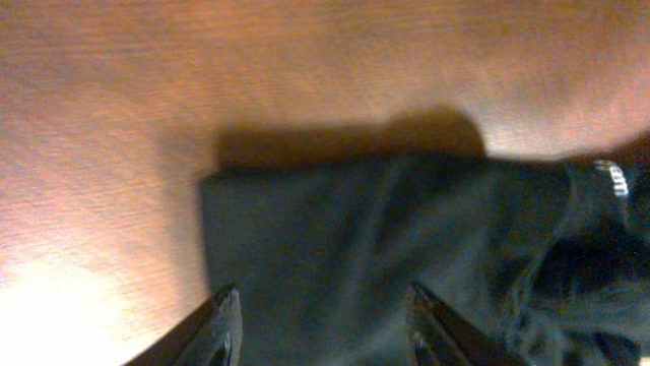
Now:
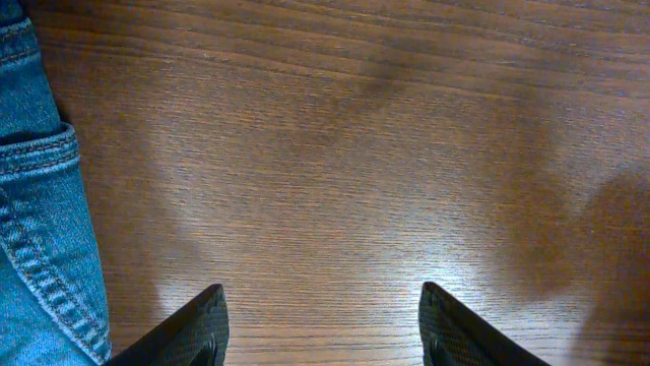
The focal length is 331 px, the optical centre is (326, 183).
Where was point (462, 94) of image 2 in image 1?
[112, 60]
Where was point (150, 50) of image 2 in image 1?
out of view
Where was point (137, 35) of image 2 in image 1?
out of view
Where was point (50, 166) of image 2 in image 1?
out of view
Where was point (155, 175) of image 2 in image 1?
out of view
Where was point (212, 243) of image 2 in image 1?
out of view
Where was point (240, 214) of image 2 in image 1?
out of view
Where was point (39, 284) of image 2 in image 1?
out of view
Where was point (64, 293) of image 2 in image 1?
out of view
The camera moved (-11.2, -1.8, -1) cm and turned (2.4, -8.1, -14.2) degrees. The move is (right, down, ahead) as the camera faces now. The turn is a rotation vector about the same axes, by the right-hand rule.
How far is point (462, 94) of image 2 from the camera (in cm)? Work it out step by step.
Match in image 1: (112, 60)
Lens distortion: small
With the camera's turn undone = (112, 60) rotated by (-2.4, 8.1, 14.2) degrees = (206, 44)
Disparity in x = 206 - 462 = -256 px
Pixels from centre = 206 - 326 = -120 px
Depth = (focal length × move right - pixels from centre × move ahead) / disparity = (331 × (-11.2) - (-120) × (-1)) / (-256) = (-3707.2 - 120) / (-256) = -3827.2 / (-256) = 14.9 cm
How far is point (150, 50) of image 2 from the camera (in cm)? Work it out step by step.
Match in image 1: out of view, so can't triangulate
Estimated depth ≈ 13.4 cm
